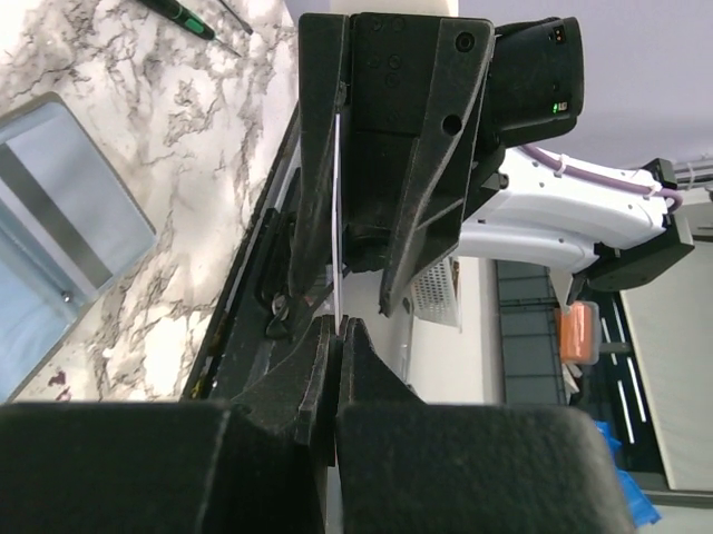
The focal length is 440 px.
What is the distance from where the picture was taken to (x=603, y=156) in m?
0.68

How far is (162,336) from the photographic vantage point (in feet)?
1.03

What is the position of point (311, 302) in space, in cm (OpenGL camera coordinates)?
(-5.9, -3.6, -52.6)

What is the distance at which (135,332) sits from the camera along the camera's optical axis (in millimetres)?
291

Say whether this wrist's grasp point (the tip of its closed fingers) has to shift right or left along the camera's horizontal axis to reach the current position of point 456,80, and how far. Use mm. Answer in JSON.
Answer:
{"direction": "right", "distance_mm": 45}

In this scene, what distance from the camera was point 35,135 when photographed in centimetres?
21.9

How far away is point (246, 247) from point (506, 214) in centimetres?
24.5

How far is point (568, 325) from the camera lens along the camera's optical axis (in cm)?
236.6

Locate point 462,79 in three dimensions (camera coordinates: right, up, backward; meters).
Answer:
(0.041, 0.077, -0.173)

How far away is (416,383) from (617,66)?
30.84 inches

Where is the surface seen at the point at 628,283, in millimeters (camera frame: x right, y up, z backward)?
(282, -11, -454)

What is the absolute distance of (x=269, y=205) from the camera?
0.47 m

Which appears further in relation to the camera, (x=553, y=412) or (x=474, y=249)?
(x=474, y=249)

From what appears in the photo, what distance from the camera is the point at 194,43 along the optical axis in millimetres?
377

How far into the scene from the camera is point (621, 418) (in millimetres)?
2407

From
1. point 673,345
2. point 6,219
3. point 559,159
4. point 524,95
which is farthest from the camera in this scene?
point 673,345

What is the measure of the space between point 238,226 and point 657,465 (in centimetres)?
269.1

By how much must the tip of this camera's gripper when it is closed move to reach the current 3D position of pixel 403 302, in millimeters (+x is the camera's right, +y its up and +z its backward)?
(104, -47, -829)

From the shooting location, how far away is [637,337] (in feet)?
8.48

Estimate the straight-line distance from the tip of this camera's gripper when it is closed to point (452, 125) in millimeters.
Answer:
95

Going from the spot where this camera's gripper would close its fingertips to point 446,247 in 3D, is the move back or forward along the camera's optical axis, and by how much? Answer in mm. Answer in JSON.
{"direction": "forward", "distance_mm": 64}

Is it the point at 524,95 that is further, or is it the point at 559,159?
the point at 559,159

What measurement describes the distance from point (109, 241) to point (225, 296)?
0.14 m

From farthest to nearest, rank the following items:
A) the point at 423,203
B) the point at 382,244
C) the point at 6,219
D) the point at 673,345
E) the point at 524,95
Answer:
the point at 673,345 → the point at 382,244 → the point at 524,95 → the point at 6,219 → the point at 423,203

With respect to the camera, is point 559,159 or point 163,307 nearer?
point 163,307

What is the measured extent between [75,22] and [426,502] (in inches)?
13.67

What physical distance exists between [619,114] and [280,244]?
51.2 centimetres
